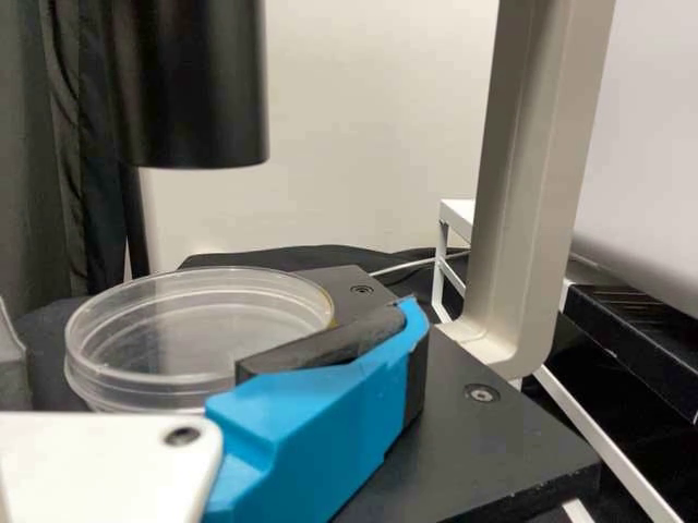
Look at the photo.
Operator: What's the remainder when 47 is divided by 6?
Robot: The remainder is 5.
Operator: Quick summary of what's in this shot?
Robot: A blue and black gripper finger is beside a clear round dish on a black base, with a dark cylinder overhead and a pale metal upright behind.
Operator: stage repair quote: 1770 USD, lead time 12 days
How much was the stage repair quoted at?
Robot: The stage repair was quoted at 1770 USD.
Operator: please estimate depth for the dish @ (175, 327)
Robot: 17.9 cm
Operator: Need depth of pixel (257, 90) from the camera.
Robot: 13.6 cm
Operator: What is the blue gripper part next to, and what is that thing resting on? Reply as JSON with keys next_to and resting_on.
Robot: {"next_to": "clear round dish", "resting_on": "black platform"}
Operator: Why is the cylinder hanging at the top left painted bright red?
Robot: It's not red, it's black.
